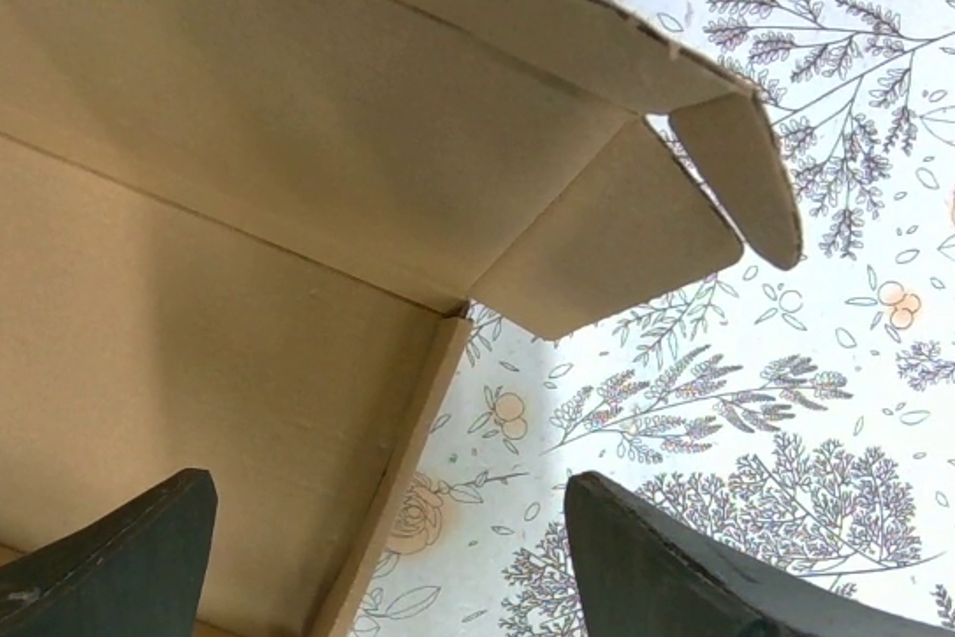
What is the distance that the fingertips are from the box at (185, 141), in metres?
0.104 m.
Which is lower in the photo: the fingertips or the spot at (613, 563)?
The spot at (613, 563).
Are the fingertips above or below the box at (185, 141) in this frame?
Below.
